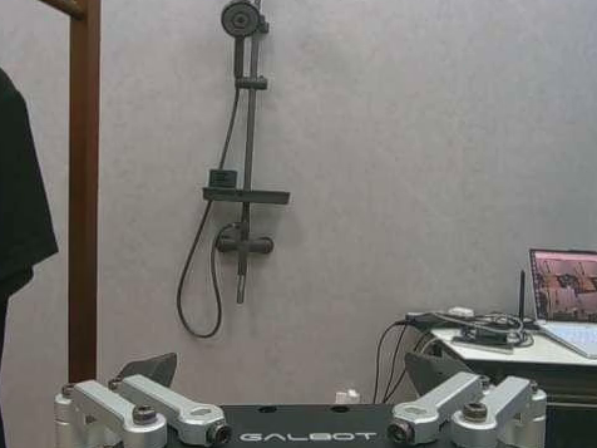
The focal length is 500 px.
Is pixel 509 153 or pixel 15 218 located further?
pixel 509 153

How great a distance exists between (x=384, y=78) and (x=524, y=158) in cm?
55.1

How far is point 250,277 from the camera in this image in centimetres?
167.7

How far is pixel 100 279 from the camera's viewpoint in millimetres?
1626

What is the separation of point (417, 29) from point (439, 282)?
0.85 metres

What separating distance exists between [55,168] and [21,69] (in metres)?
0.34

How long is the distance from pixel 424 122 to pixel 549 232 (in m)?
0.58

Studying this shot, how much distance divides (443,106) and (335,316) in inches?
31.38

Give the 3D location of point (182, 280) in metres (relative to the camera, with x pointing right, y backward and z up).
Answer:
(-0.395, -1.655, -0.193)

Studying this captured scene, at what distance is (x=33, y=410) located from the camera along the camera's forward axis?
1.62 metres

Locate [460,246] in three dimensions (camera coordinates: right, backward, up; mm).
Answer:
(555, -1728, -79)

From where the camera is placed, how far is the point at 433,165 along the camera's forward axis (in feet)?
5.61

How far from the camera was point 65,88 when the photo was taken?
1.60 metres

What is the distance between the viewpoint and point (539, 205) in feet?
5.72

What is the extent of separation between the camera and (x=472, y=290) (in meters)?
1.74

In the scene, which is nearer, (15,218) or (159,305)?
(15,218)

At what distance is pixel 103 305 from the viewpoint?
162.8cm

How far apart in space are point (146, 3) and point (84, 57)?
91.0cm

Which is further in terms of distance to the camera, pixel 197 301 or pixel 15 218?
pixel 197 301

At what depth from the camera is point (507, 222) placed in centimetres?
173.7

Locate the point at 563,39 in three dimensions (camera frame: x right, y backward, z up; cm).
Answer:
(88.0, -172.3, 61.2)
